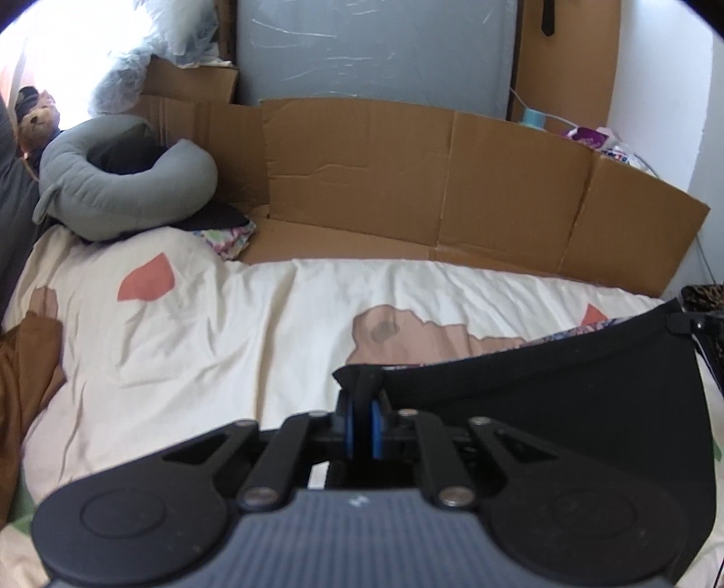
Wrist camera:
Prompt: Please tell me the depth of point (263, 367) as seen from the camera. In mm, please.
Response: Point (263, 367) sits 284 millimeters from the camera.

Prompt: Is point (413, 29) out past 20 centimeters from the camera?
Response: Yes

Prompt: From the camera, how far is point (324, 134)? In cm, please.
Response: In this image, the depth of point (324, 134) is roughly 44.1 centimeters.

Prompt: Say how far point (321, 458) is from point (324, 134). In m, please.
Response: The estimated distance from point (324, 134) to point (321, 458) is 0.468 meters.

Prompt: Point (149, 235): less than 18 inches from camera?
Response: Yes

